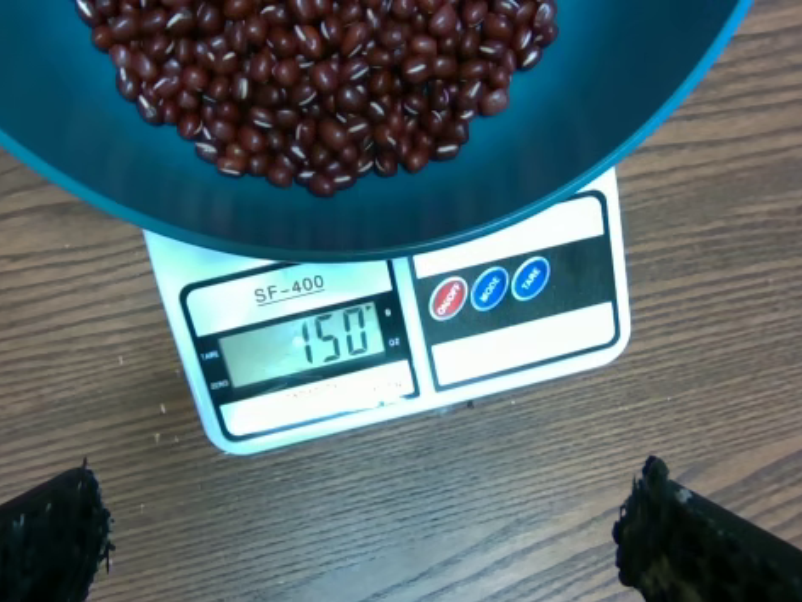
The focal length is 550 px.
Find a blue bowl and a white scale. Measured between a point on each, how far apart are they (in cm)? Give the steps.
Blue bowl: pixel (5, 51), depth: about 10.9 cm
White scale: pixel (330, 347), depth: about 18.4 cm
Difference across the image: about 8.7 cm
Depth difference = 18.4 - 10.9 = 7.5 cm
Straight-line distance = sqrt(difference across the image^2 + depth difference^2) = sqrt(8.7^2 + 7.5^2) = 11.5 cm
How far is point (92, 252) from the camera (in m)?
0.191
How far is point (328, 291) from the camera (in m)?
0.180
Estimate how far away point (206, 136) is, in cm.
14.3
